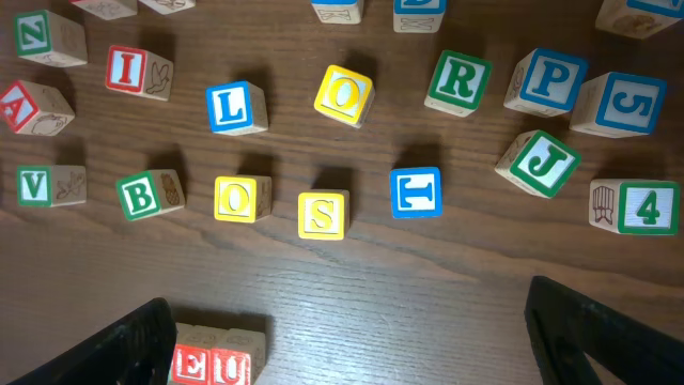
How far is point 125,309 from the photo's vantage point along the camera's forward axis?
28.8cm

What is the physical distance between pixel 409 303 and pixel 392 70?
16.5 centimetres

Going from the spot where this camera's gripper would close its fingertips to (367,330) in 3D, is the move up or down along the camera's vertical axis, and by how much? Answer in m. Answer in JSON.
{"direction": "down", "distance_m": 0.069}

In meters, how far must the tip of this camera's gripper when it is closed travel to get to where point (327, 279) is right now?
0.166

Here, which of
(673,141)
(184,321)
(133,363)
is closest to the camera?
(133,363)

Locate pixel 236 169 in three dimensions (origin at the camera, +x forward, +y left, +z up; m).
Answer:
(0.263, 0.077, 0.016)

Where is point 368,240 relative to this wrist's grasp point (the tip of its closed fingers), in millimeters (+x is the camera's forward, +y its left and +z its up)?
(156, -22, -1)

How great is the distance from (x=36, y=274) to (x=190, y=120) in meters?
0.200

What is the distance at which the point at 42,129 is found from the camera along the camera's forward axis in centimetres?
27.1

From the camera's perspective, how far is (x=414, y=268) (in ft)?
0.812

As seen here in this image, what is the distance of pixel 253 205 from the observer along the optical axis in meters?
0.231

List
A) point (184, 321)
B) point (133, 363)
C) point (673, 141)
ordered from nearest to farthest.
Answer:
point (133, 363) < point (673, 141) < point (184, 321)

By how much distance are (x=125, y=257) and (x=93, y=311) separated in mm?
60

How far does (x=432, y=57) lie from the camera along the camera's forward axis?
0.234 m

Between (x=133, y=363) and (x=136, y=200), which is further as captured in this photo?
(x=136, y=200)

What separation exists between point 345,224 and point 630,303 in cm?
19.5

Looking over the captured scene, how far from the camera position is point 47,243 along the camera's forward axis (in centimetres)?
29.6

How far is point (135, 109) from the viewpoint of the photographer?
0.273m

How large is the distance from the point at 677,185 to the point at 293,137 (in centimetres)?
23.2

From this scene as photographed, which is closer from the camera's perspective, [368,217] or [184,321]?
[368,217]

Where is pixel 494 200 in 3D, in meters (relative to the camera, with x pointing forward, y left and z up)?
(0.235, -0.106, -0.007)

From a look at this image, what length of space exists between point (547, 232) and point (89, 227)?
1.161ft

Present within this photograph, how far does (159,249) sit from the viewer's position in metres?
0.279

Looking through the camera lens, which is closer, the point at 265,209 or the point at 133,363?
the point at 133,363

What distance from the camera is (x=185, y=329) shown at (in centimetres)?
27.0

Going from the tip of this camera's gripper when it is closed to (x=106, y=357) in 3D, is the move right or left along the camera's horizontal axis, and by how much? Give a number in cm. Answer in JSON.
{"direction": "left", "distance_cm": 4.7}

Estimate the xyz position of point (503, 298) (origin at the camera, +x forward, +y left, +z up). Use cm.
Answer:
(23.9, -11.5, -7.5)
